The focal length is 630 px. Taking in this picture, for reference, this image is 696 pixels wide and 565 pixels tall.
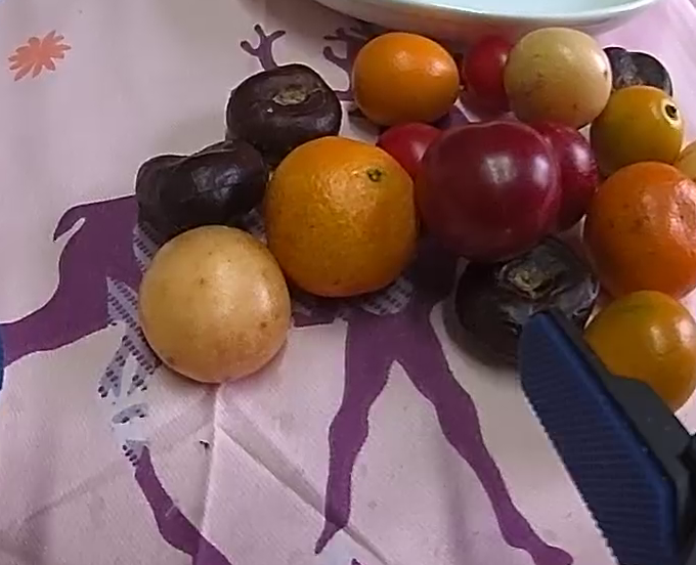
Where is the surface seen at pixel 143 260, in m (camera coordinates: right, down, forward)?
(-0.067, -0.006, 0.200)

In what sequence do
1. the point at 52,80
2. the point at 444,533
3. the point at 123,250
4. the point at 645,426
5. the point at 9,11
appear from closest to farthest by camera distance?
the point at 645,426 < the point at 444,533 < the point at 123,250 < the point at 52,80 < the point at 9,11

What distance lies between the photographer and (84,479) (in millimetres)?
157

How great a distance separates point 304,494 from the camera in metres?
0.161

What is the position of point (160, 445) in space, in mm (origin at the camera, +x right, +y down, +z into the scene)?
(-50, 47, 165)

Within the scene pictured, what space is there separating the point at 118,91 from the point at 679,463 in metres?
0.243

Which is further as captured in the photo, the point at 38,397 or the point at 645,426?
the point at 38,397

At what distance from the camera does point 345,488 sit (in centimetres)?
16.3

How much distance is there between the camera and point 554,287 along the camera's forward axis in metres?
0.175

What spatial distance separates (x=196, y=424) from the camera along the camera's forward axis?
0.557 ft

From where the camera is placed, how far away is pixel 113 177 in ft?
0.713

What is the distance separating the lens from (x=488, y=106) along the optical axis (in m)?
0.239

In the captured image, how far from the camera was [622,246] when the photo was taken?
0.581 ft

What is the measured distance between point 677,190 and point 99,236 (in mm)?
190

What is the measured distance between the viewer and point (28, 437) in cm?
16.2

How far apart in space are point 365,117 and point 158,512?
0.163m

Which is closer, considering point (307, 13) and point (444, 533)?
point (444, 533)

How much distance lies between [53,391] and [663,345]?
17.0 cm

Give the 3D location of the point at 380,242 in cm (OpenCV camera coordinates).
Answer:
(0.9, -1.1, 17.2)

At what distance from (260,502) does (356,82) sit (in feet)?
0.490

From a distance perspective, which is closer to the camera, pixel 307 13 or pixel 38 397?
pixel 38 397

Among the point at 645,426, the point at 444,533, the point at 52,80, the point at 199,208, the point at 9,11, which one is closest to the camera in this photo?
the point at 645,426
